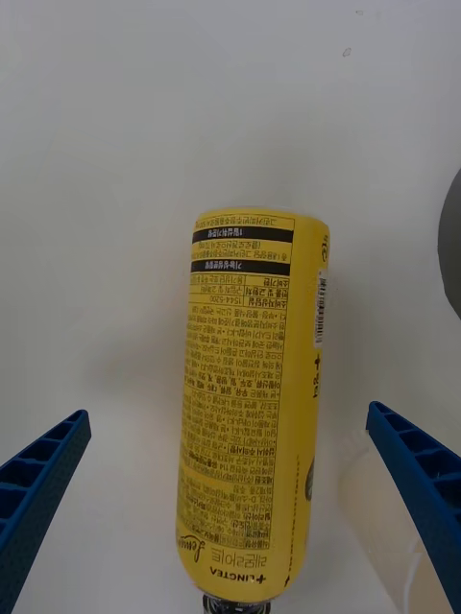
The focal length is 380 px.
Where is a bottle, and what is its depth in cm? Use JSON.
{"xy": [252, 413], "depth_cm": 14.9}
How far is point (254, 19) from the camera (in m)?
0.21
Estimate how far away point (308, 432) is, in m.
0.16
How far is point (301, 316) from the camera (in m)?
0.15
